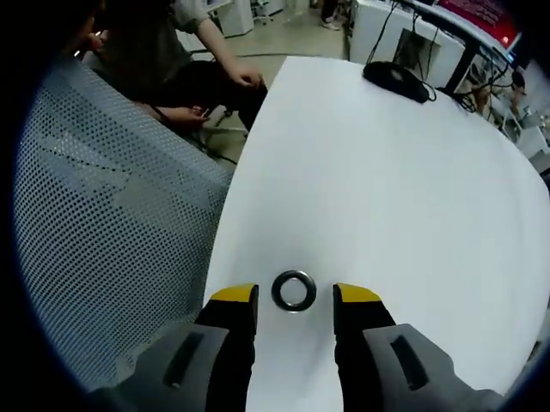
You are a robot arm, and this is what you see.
Prompt: What distance is the white table seen at (387, 189) from the camera at?
A. 11 centimetres B. 16 centimetres
Response: B

Prompt: What distance is the dark metal washer seen at (295, 291) from the camera at?
A. 14 centimetres B. 7 centimetres
Response: A

Prompt: What distance is the black mouse seen at (397, 78) from the camera at?
A. 19 centimetres B. 34 centimetres C. 63 centimetres
Response: A

Prompt: What distance is point (298, 263) from the camera at?
A. 15 centimetres B. 22 centimetres
Response: A

Prompt: What distance is point (339, 207) from the camera at?
A. 4 centimetres B. 8 centimetres C. 16 centimetres
Response: C

Prompt: What distance is point (257, 206) from the camera at?
A. 17 centimetres B. 28 centimetres C. 10 centimetres
Response: A

Prompt: Point (358, 99) closer than 30 centimetres to the lens?
A. No B. Yes
Response: B

